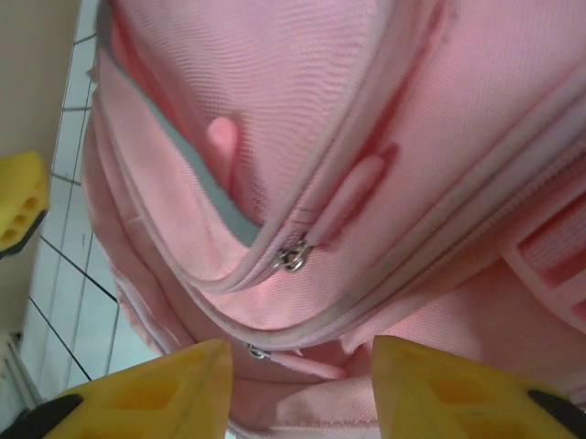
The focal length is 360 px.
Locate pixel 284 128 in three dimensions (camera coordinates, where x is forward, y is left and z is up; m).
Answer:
(0.109, 0.003, 0.029)

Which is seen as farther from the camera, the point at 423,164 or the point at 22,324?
the point at 22,324

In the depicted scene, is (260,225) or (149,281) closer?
(260,225)

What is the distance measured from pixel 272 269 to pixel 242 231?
0.055 ft

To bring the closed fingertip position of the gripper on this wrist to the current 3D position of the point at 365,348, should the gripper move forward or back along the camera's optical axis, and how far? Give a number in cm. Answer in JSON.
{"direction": "forward", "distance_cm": 3.9}

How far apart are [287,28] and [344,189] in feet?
0.17

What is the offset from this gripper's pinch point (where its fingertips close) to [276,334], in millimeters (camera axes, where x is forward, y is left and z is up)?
(41, 8, -7)

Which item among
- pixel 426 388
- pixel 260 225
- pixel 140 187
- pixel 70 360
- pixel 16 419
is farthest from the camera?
pixel 16 419

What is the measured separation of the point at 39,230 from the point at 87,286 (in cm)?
22.7

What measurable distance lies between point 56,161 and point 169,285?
47.8 centimetres

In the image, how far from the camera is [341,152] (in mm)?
92

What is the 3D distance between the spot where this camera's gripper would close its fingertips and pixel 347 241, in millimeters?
36

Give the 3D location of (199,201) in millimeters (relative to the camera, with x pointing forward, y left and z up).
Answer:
(143, 37, 9)

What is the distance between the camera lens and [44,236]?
0.55m

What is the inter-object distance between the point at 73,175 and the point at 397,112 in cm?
51.5

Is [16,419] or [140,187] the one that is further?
[16,419]

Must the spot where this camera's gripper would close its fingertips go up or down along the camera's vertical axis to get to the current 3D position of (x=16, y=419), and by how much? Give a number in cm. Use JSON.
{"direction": "down", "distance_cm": 26.5}

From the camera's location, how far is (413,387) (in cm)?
6.5

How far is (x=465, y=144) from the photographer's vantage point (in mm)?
82

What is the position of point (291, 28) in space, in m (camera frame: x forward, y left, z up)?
(0.104, 0.000, 0.056)

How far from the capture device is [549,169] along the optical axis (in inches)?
2.99

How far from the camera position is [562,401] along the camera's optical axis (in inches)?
2.35

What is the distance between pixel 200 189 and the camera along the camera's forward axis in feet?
0.45

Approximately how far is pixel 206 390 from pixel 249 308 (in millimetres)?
72

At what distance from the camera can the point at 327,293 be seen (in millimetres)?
118

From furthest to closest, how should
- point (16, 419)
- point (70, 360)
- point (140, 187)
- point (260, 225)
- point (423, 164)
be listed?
point (16, 419) > point (70, 360) > point (140, 187) > point (260, 225) > point (423, 164)

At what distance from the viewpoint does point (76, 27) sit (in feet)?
1.79
